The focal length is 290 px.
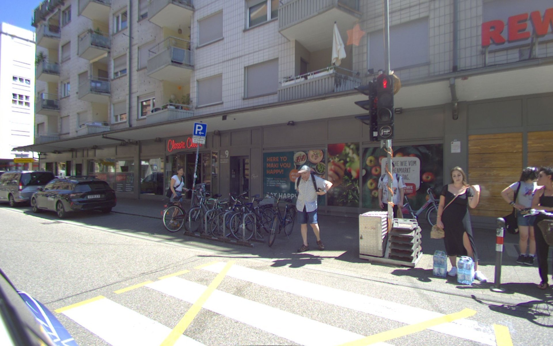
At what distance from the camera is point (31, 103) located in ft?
118

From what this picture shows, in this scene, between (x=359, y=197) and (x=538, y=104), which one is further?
(x=359, y=197)

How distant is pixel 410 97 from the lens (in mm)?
4700

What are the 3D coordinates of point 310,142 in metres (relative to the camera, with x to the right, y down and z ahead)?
(1.41, -1.04, 10.53)

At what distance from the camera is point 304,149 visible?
35.0 ft

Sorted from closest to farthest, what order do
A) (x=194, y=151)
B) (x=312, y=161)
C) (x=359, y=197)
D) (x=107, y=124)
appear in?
(x=359, y=197), (x=312, y=161), (x=194, y=151), (x=107, y=124)

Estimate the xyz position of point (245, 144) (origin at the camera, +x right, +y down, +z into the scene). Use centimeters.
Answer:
(-115, -115, 1243)

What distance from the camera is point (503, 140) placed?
735cm

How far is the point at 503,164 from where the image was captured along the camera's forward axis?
7336 millimetres

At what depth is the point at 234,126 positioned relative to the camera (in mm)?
12139

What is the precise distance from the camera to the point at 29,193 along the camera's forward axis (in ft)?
46.1

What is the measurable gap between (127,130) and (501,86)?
1471cm

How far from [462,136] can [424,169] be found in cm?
126

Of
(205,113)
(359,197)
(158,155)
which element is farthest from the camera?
(158,155)

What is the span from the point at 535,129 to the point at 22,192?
65.4 ft

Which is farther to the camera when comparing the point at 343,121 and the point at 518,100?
the point at 343,121

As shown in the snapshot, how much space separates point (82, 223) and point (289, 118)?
26.0 feet

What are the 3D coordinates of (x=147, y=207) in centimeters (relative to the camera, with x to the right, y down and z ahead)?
(-575, 160, 1319)

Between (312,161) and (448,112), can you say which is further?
(312,161)

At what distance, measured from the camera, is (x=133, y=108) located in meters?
17.0

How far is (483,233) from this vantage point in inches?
281

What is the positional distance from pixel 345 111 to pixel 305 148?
6.65 ft

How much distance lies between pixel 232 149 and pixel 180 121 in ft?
8.15
